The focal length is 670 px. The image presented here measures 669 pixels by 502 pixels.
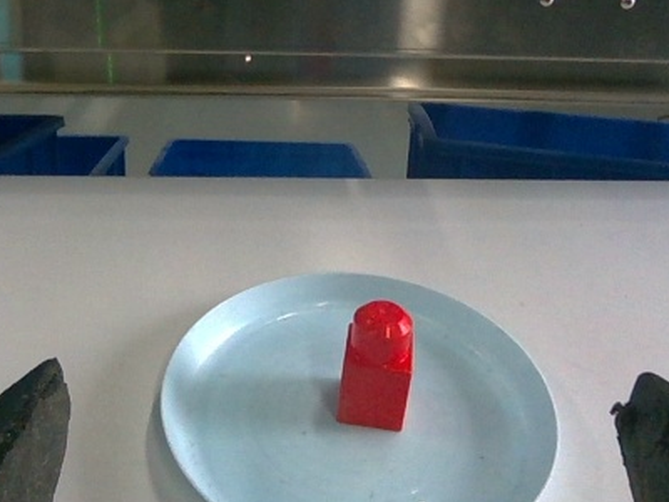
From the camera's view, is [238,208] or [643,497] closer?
[643,497]

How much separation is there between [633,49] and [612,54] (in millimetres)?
14

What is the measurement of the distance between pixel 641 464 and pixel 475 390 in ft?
0.818

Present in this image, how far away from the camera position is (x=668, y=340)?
403 millimetres

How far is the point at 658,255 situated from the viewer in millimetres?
485

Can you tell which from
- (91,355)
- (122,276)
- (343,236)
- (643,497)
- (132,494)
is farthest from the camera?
(343,236)

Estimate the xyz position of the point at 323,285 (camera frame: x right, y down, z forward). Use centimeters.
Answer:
(-0.7, 2.0, 39.3)

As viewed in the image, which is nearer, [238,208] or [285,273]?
[285,273]

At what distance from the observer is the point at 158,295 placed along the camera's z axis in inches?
15.85

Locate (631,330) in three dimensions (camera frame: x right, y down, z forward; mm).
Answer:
(174, 47, 408)

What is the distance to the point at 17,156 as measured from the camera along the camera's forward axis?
82.9 centimetres

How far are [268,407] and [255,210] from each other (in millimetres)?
205

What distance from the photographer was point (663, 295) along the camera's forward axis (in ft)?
1.453

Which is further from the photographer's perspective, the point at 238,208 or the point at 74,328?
the point at 238,208

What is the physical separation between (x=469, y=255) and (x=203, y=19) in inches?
9.44

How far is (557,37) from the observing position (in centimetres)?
47.2

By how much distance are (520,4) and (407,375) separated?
11.22 inches

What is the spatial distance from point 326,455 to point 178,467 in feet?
0.221

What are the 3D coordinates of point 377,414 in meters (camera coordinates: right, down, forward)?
(0.020, 0.076, 0.317)

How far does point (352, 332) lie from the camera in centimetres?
31.2

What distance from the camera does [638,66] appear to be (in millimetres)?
490

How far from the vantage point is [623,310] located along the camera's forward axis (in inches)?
16.70

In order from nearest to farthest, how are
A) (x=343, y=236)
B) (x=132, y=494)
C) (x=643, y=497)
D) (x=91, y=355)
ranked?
(x=643, y=497), (x=132, y=494), (x=91, y=355), (x=343, y=236)
